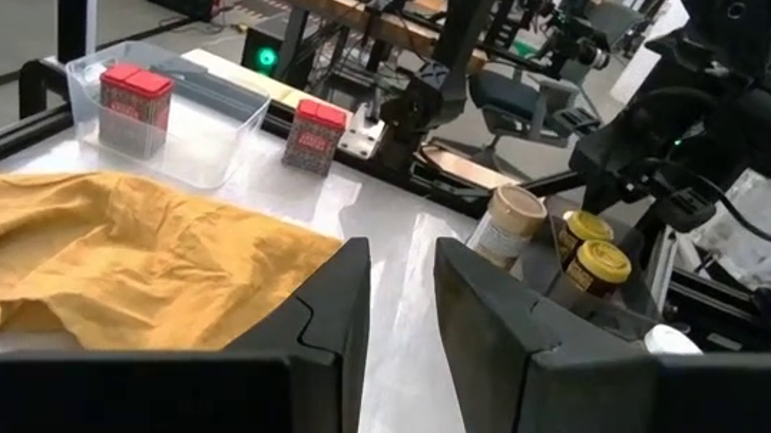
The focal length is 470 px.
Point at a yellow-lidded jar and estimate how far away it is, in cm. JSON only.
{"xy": [582, 228], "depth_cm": 49.8}
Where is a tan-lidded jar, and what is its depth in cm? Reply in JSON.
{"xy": [512, 220], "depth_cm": 49.0}
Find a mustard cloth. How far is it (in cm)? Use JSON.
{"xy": [101, 255], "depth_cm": 38.0}
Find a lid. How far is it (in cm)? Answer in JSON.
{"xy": [601, 257], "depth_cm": 45.7}
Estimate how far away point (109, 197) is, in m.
0.421
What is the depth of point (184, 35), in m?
3.084
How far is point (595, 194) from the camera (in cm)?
53.8
